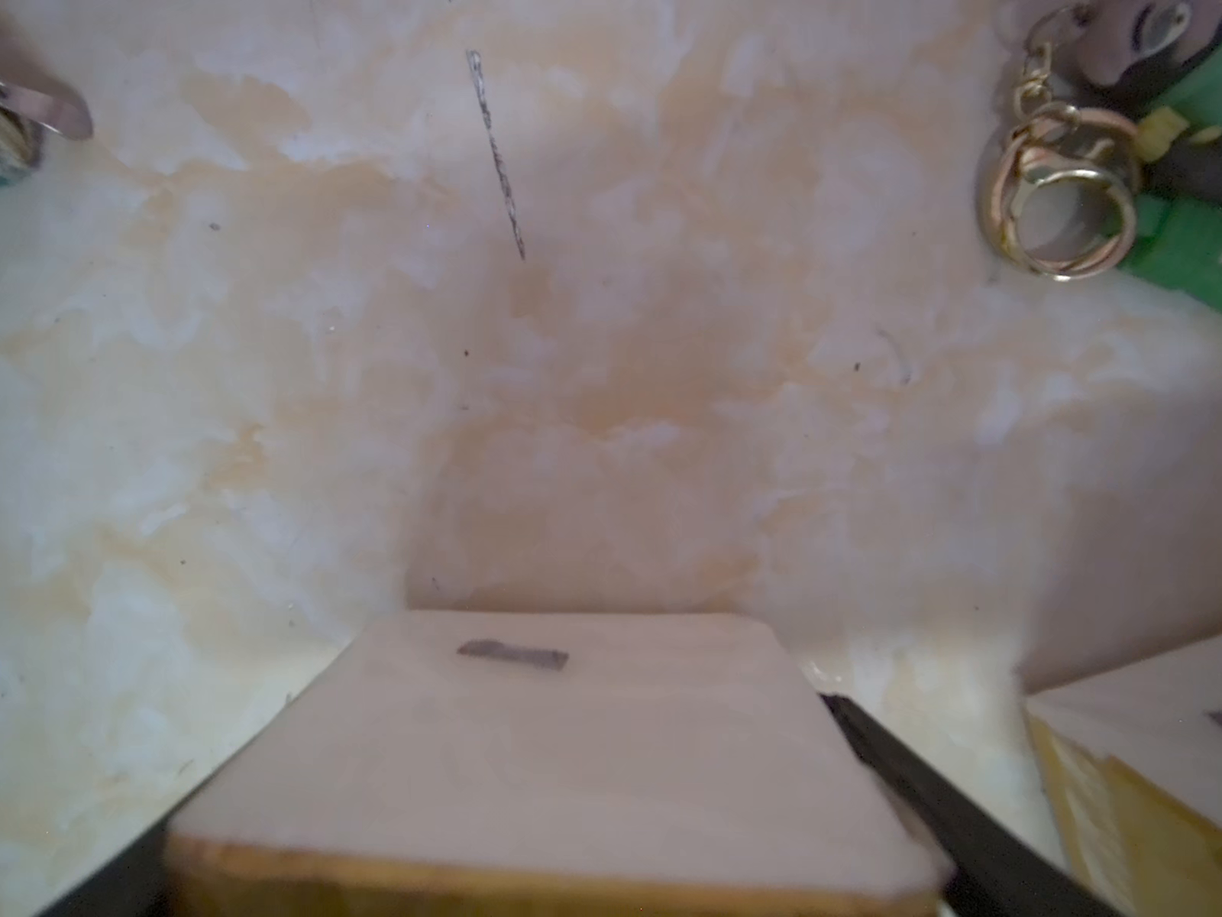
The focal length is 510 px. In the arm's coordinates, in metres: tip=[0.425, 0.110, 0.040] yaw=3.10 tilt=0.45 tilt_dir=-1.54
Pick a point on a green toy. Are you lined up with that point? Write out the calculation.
Green toy: at (1063, 200)
Where the gripper would land: (569, 674)
Offset right in the picture ≈ 0.108 m
Offset up in the picture ≈ 0.102 m
Picture right, in the arm's axes = (cos(yaw), sin(yaw)) = (cos(3.10), sin(3.10)) = (-0.999, 0.042)
Picture up, in the arm's axes = (-sin(yaw), cos(yaw)) = (-0.042, -0.999)
Move = offset right × picture right + offset up × picture up = 0.108 × (-0.999, 0.042) + 0.102 × (-0.042, -0.999) = (-0.112, -0.097) m
Goal = tip + move = (0.425, 0.110) + (-0.112, -0.097) = (0.313, 0.013) m
Distance to move = √((-0.112)² + (-0.097)²) = 0.148 m
Lined up (within 0.02 m)? 0.148 ≥ 0.02, so no
